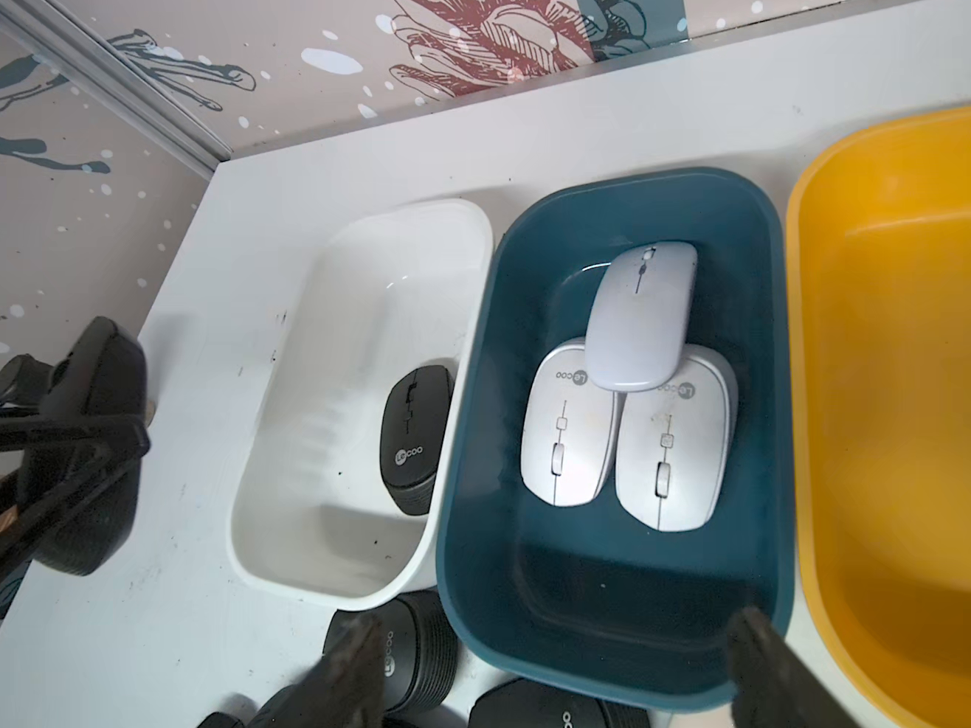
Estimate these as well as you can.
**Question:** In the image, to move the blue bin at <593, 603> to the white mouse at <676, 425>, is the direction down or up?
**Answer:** up

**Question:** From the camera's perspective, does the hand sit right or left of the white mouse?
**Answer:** left

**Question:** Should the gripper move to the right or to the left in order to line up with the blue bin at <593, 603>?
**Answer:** right

